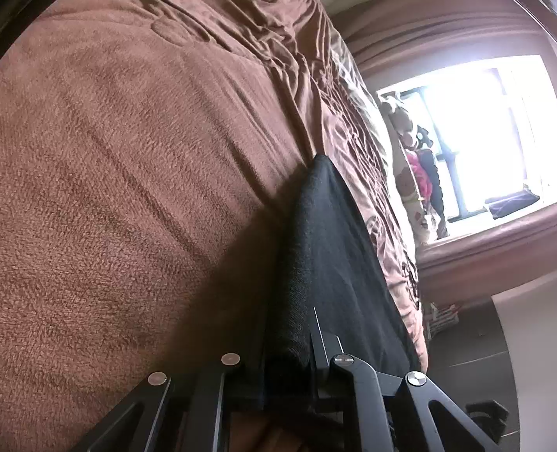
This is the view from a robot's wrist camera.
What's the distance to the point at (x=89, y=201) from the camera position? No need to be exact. 8 cm or so.
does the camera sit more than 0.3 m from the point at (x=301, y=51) Yes.
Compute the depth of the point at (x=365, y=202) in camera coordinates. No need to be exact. I'd say 49 cm.
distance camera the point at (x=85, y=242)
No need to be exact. I'd estimate 7 cm.
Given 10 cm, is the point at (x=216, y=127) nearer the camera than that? No.
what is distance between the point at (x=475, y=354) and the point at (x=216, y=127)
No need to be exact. About 213 cm.
